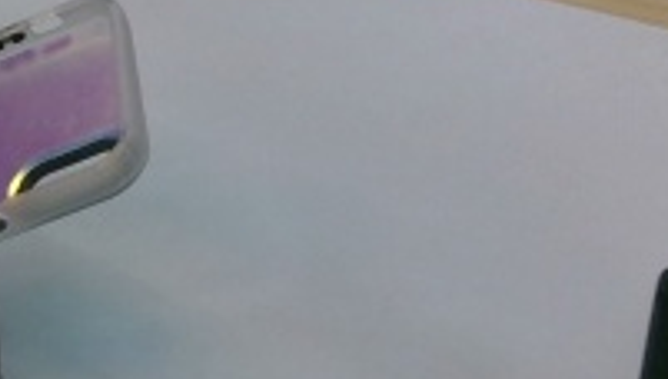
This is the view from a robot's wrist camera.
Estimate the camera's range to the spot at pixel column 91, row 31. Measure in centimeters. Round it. 20 cm
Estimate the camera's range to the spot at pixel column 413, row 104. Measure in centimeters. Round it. 33 cm
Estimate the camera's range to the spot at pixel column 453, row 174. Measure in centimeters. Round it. 29 cm
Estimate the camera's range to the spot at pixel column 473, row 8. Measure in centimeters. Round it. 41 cm
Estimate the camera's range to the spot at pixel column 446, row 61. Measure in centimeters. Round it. 36 cm
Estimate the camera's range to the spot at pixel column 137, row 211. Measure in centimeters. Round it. 27 cm
